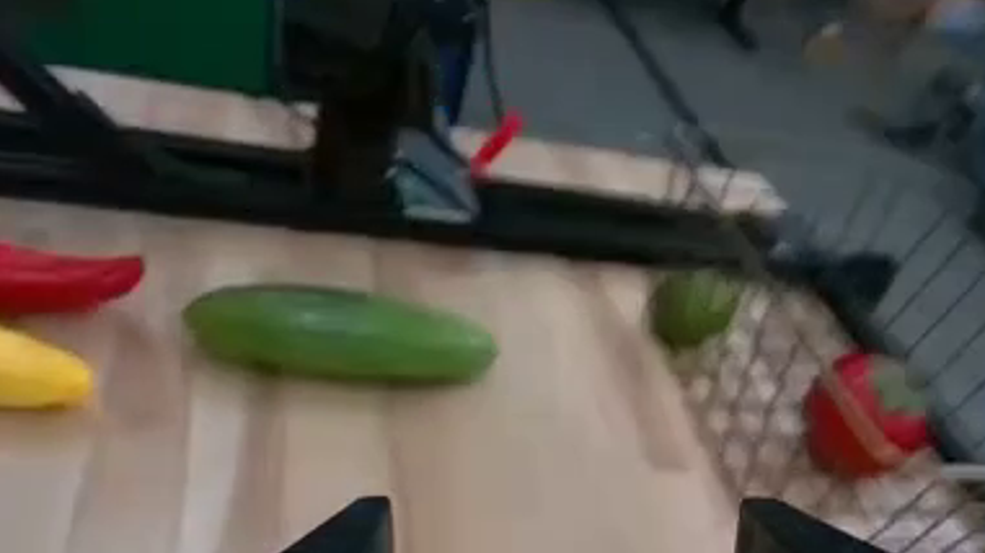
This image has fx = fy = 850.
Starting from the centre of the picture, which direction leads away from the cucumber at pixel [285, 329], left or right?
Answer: right
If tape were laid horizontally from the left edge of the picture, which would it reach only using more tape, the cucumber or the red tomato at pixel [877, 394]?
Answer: the red tomato
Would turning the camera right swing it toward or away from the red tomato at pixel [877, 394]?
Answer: toward
